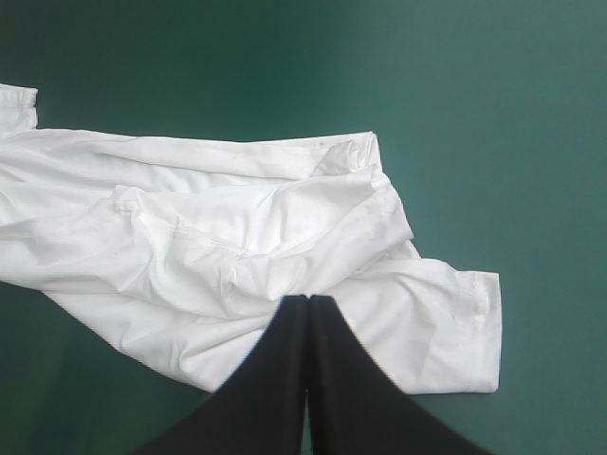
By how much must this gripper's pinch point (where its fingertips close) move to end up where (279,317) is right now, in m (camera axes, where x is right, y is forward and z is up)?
(-0.007, -0.018, 0.007)

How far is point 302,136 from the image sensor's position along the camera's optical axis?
0.490 m

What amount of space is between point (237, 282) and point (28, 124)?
1.129ft

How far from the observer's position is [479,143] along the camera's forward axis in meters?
0.453

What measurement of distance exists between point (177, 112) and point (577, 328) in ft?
1.443

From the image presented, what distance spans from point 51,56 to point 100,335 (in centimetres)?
37.3

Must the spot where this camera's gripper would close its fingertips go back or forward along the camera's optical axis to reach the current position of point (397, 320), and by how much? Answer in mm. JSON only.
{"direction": "forward", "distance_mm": 275}

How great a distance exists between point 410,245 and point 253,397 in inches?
14.22

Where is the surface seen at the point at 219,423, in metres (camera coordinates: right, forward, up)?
(-0.012, 0.066, -0.030)

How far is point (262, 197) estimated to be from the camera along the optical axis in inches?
18.34

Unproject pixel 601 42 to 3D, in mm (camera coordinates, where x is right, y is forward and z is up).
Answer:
(300, 474, 164)

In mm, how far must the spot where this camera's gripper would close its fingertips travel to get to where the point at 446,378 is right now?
294

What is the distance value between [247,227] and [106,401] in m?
0.196

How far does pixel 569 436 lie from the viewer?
349 millimetres

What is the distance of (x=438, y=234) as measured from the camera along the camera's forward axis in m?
0.425

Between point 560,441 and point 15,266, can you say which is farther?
point 15,266

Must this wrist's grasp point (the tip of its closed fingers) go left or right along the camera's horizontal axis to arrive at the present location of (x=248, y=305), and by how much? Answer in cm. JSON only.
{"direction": "left", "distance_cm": 5.0}

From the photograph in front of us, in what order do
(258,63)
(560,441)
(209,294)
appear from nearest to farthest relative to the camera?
(560,441) < (209,294) < (258,63)

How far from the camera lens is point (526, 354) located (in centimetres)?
37.6

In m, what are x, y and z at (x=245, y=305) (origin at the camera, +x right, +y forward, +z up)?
(-0.051, 0.419, -0.090)

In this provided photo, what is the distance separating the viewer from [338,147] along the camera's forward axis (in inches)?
18.09

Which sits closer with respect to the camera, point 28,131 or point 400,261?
point 400,261

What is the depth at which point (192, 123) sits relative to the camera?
52.0 centimetres

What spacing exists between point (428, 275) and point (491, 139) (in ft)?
0.507

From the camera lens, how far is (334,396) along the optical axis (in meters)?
0.075

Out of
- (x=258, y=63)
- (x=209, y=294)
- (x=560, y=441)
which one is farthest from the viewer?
(x=258, y=63)

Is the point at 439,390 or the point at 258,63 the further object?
the point at 258,63
